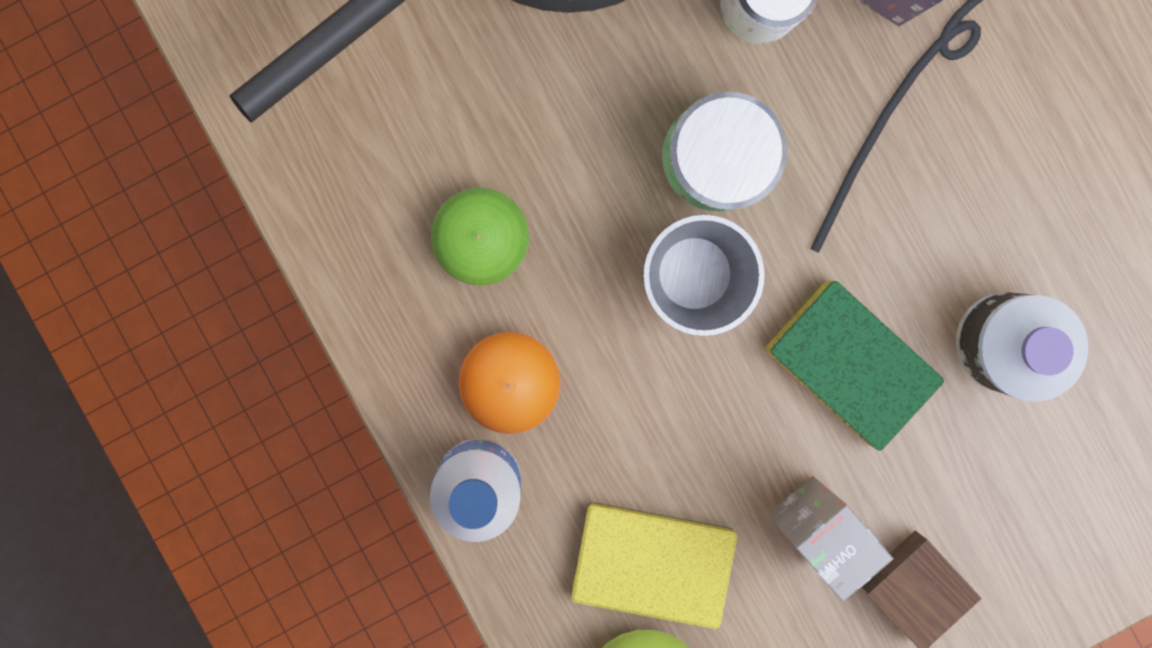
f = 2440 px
Find the depth of the bottle at <476, 490>.
approx. 1.49 m
Find the depth of the box at <830, 537>.
approx. 1.47 m
Find the depth of the spot at <13, 643>.
approx. 1.75 m
Find the depth of the spot at <720, 96>.
approx. 1.54 m
Find the depth of the spot at <295, 63>.
approx. 1.50 m
Find the depth of the spot at <668, 439>.
approx. 1.65 m
How far is the spot at <186, 115> from me, looking through this camera?
approx. 2.37 m
Please identify which of the spot at <668, 640> and the spot at <257, 360> is nearest the camera.
the spot at <668, 640>
